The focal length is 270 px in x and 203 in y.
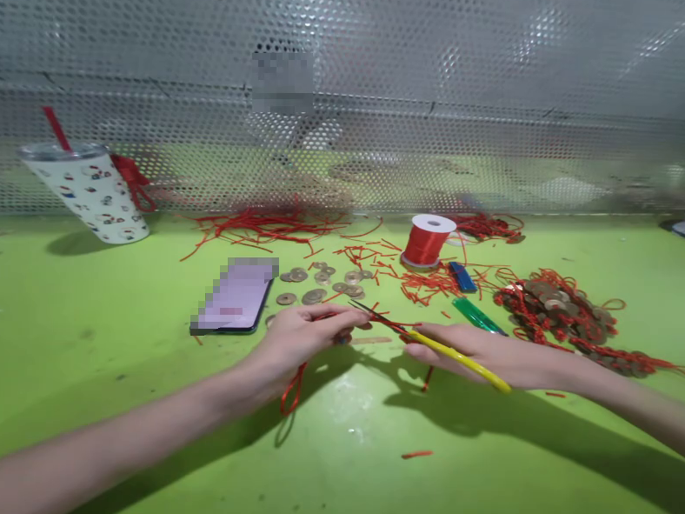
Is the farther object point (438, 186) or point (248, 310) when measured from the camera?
point (438, 186)

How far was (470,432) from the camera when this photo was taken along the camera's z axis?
241 mm

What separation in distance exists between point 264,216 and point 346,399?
458 mm

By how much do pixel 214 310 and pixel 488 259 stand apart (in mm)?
469

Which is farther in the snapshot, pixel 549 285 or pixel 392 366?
pixel 549 285

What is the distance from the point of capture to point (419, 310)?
1.218ft

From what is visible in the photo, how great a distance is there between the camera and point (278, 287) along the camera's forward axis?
0.399 metres

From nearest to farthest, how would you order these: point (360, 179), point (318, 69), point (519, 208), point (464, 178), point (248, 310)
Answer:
point (248, 310) → point (318, 69) → point (519, 208) → point (360, 179) → point (464, 178)

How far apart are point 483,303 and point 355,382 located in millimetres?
234

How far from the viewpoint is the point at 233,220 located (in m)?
0.547

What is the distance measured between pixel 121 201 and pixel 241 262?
21.8 centimetres

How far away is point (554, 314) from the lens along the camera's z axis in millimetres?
342

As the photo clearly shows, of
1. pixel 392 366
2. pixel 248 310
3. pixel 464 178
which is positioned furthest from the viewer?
pixel 464 178

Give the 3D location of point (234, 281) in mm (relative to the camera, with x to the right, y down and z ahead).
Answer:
(-152, 45, 396)

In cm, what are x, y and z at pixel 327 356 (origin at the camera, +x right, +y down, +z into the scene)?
(-1.6, 14.8, 30.7)

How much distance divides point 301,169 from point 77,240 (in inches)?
18.10

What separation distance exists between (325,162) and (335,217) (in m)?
0.272

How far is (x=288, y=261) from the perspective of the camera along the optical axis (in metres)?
0.454

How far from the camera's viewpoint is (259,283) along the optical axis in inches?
15.43

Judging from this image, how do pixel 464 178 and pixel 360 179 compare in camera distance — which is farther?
pixel 464 178

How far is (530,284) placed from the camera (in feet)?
1.286

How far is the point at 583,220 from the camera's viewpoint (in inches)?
26.38

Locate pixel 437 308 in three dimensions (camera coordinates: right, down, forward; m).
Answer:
(0.133, 0.095, 0.376)
